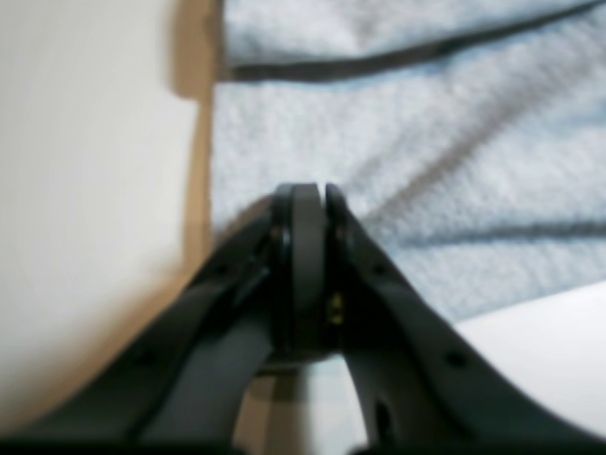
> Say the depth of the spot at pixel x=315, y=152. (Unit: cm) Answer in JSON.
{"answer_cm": 13.0}
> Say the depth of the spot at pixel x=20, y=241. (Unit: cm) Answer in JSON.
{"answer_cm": 12.9}
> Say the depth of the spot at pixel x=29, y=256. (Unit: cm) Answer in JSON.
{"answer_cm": 12.8}
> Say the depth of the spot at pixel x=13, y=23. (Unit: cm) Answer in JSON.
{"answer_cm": 15.0}
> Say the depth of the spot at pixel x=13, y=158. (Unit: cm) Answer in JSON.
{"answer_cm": 13.6}
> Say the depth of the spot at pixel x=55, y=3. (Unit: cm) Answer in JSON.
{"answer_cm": 15.4}
